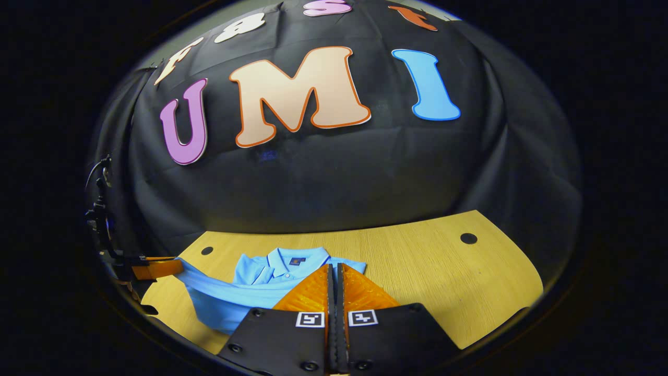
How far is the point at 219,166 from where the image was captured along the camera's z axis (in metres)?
0.42

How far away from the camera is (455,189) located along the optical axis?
0.45m

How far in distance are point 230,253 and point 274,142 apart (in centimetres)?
41.7

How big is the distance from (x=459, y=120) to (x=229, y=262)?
85.2cm

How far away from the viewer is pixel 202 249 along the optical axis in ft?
1.45

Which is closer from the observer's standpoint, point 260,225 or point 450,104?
point 450,104

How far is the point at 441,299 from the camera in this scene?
0.21m

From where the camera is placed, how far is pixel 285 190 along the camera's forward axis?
1.466 feet

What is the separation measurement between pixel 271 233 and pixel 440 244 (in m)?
0.53

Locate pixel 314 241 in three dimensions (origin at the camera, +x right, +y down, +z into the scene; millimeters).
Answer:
(-59, 164, 474)

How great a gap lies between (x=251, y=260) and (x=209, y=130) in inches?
17.43

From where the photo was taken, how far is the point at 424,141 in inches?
15.11

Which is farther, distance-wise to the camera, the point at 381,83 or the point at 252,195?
the point at 252,195

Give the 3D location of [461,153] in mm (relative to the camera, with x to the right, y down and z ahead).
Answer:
(394, -137, 394)

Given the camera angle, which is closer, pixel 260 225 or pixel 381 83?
pixel 381 83

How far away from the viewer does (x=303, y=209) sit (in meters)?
0.47

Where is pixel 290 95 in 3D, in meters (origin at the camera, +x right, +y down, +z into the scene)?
(-0.109, -0.276, 0.342)

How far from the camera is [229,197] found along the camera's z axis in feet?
1.54

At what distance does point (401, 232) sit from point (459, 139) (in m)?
0.37

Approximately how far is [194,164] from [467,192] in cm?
93.6

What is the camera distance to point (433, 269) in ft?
0.95
